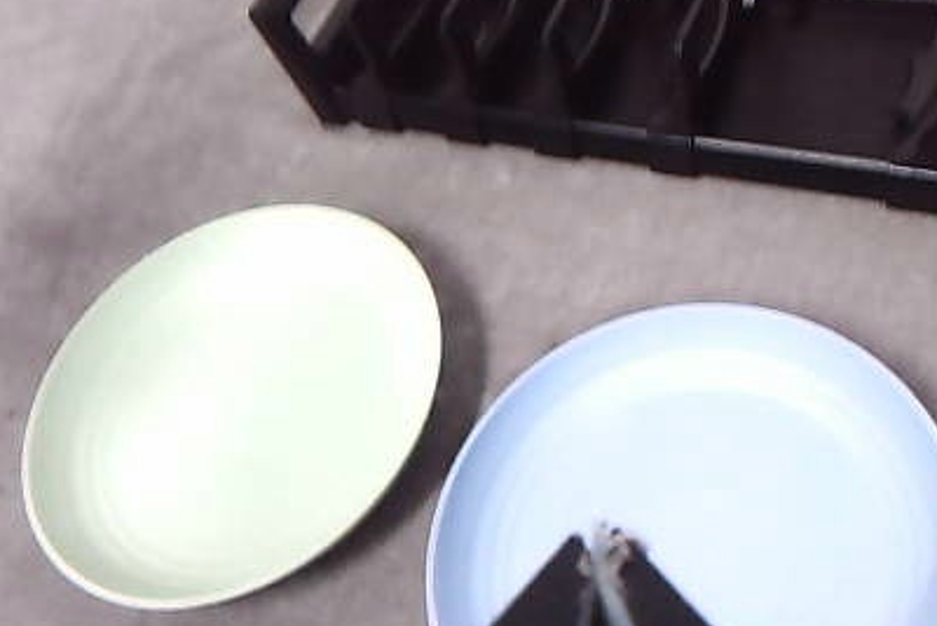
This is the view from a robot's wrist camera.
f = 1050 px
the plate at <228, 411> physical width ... 20 cm
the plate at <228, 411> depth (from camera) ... 50 cm
